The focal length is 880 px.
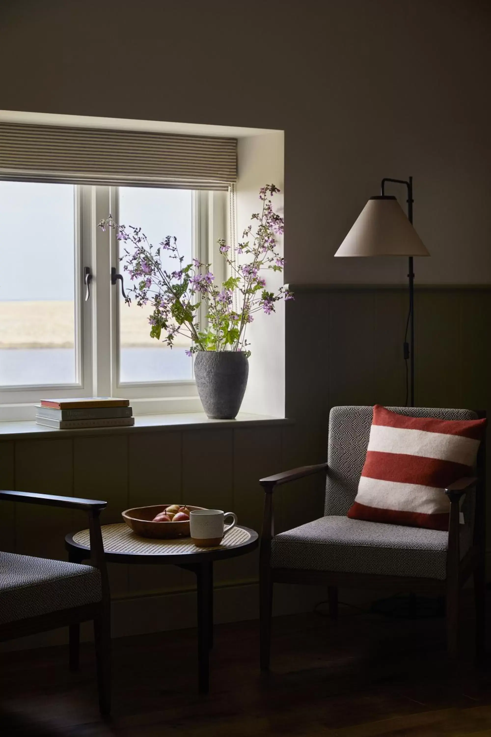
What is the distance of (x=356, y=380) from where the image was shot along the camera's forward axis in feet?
11.7

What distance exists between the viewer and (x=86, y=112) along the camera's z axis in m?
3.13

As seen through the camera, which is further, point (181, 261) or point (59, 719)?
point (181, 261)

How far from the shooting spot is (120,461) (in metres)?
3.18

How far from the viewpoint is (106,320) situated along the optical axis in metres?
3.52

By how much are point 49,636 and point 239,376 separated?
1.16 metres

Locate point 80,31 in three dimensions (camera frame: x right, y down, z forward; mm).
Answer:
(-582, -1186, 3098)

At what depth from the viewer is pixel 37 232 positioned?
11.3 ft

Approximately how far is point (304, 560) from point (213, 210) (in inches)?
63.3

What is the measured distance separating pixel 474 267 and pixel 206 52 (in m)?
1.41

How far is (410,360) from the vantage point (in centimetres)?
363

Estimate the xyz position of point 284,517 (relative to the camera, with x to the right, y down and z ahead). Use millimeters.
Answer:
(154, 585, 3441)

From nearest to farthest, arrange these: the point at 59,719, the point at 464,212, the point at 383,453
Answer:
the point at 59,719
the point at 383,453
the point at 464,212

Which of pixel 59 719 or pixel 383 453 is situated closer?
pixel 59 719

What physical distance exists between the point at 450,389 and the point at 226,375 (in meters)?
1.00

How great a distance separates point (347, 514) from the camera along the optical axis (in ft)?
10.2

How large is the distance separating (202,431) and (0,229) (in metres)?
1.10

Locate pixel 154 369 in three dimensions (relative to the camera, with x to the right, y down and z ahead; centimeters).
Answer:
(-38, 0, 365)

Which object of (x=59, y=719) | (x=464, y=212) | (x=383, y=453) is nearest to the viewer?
(x=59, y=719)

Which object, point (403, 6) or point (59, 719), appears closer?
point (59, 719)

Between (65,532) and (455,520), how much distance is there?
134 centimetres

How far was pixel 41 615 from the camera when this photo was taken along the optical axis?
2.32 m

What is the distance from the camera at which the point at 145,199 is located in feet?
11.8
